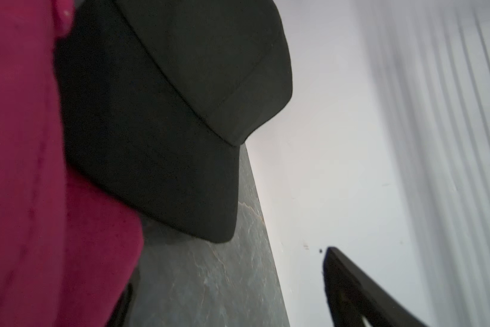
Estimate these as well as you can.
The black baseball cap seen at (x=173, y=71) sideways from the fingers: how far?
0.042 m to the left
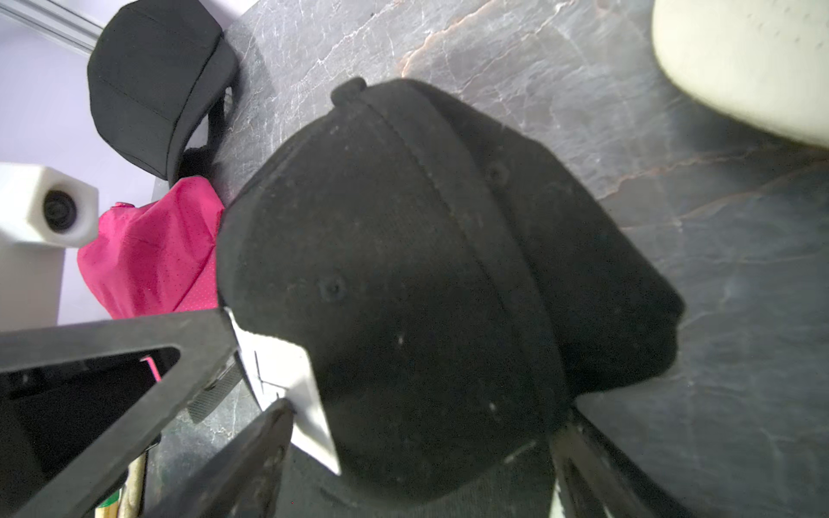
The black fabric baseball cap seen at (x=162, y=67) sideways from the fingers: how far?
0.261 m to the left
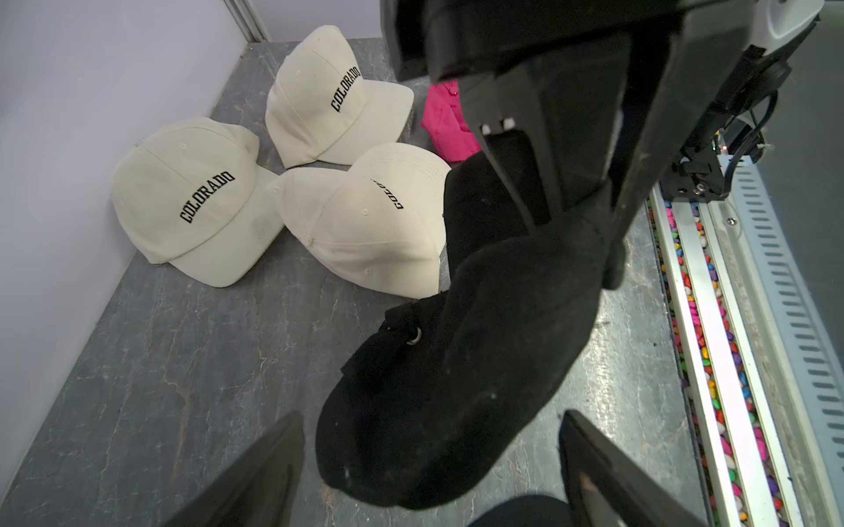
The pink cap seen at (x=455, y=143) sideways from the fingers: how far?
0.042 m to the right
